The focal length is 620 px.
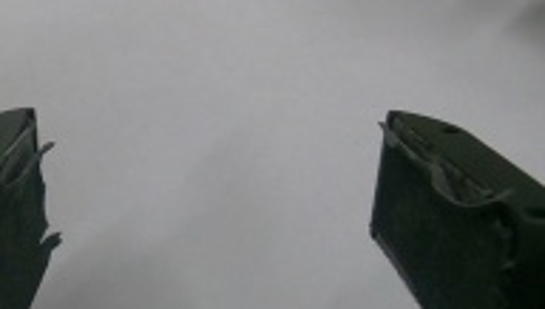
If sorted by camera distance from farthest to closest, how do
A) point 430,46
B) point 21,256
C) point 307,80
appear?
point 430,46
point 307,80
point 21,256

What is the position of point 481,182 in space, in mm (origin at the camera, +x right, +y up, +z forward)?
(27, -4, 87)

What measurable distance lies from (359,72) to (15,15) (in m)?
0.099

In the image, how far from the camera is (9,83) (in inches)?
5.74

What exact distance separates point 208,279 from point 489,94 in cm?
11.3

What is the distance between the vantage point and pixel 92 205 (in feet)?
0.441

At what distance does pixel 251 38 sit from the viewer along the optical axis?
0.598 feet

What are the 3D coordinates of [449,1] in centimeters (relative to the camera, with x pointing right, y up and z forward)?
(5.9, 5.2, 22.3)

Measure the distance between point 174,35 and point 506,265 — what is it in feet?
0.389

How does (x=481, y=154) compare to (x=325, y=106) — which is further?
(x=325, y=106)

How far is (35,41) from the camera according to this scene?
15.6 cm

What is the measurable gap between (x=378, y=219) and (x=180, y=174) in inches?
2.18

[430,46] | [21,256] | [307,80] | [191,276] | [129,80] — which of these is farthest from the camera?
[430,46]

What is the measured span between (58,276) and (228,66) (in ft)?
0.254

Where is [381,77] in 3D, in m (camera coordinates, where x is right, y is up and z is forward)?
(0.031, 0.022, 0.190)

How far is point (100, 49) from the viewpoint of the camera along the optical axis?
0.161m

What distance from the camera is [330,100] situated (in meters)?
0.178

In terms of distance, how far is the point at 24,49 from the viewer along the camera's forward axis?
153 millimetres

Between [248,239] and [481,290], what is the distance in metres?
0.068

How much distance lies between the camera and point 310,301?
139 mm

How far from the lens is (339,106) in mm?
177

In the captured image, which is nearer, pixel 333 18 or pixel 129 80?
pixel 129 80

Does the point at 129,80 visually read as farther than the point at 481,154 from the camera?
Yes
